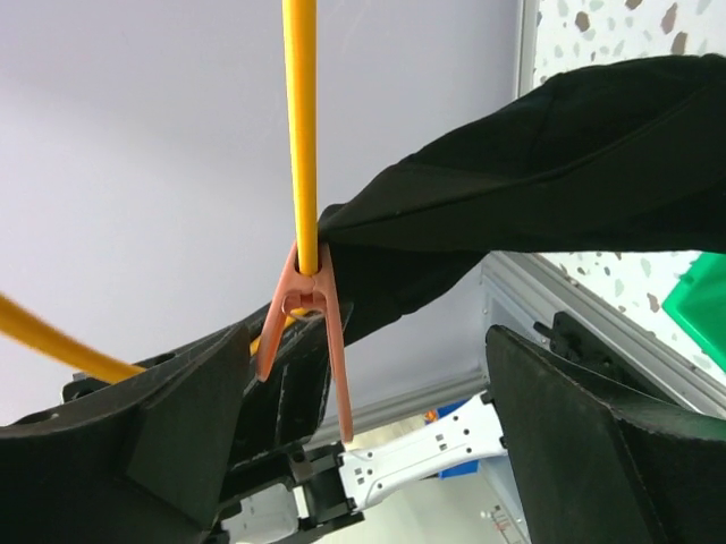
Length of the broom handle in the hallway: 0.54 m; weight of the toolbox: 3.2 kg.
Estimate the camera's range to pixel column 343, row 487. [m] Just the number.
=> 0.505
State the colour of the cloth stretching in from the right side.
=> Black
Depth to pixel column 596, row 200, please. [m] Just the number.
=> 0.139
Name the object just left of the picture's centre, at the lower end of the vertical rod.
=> A clip
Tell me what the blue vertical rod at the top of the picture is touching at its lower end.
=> The rod is yellow, not blue; it touches a pink clip.
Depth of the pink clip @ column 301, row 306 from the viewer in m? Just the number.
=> 0.160
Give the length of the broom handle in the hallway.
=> 0.54 m
